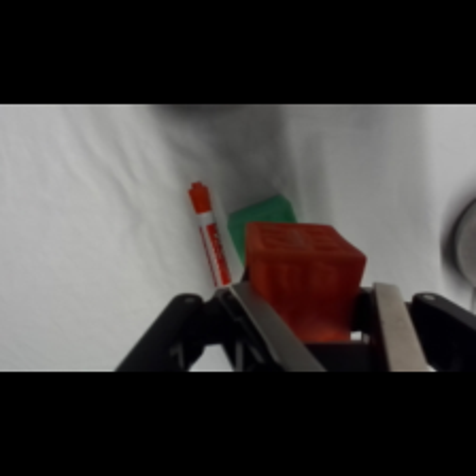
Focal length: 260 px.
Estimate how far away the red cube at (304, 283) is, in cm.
11.7
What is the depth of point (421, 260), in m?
0.266
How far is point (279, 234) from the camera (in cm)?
13.1
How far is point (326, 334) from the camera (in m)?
0.122
